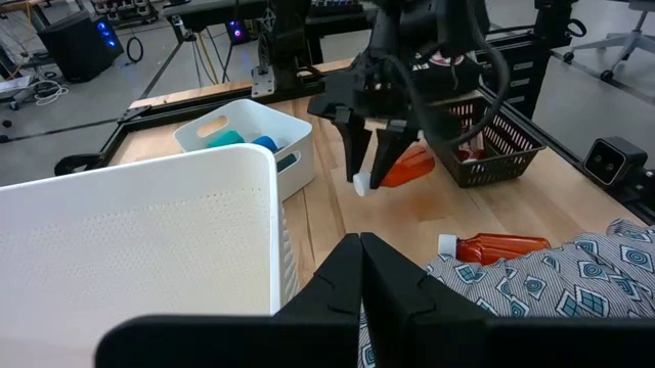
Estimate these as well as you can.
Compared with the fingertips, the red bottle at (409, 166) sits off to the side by 9.2 centimeters right.
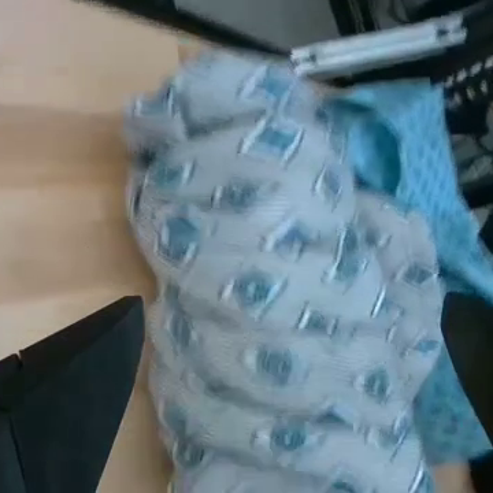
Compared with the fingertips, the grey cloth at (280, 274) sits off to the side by 0.5 centimeters left.
